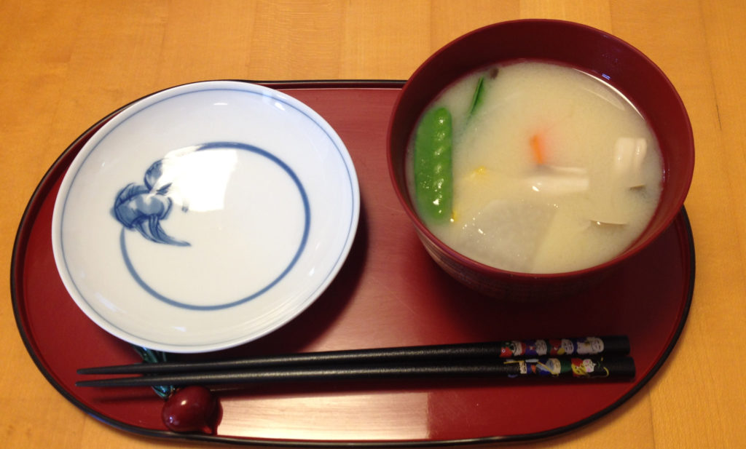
Q: How far would I have to move to get from the pair of chopsticks near (393,362) to the white ceramic plate near (205,217) in a straight line?
A. 10.9 cm
B. 21.0 cm
A: A
Q: Does the white ceramic plate near (205,217) stretch wider than 5.4 cm?
A. No
B. Yes
A: B
Q: How long do you think the pair of chopsticks near (393,362) is?
A. 14.7 cm
B. 9.9 cm
C. 31.9 cm
D. 21.6 cm
A: D
Q: Any idea how wide the snow pea pod near (433,165) is?
A. 1.5 cm
B. 2.6 cm
A: A
Q: How long would the black chopstick near (393,370) be if I held it up to a ruler?
A. 21.5 cm
B. 32.4 cm
A: A
Q: What distance separates the white ceramic plate near (205,217) from the camera?
A. 59.0 cm
B. 93.2 cm
C. 37.4 cm
A: C
